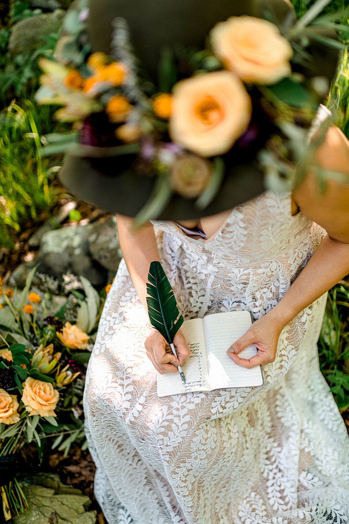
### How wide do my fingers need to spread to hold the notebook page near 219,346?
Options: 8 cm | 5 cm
8 cm

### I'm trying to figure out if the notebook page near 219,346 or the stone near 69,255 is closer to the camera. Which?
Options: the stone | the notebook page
the notebook page

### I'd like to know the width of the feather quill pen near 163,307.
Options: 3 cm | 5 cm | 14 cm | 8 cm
5 cm

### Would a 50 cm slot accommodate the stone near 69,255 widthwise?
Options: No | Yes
Yes

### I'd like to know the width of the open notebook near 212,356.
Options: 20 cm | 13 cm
20 cm

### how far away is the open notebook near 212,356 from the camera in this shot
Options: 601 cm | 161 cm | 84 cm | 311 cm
84 cm

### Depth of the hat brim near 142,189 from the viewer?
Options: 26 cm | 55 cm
55 cm

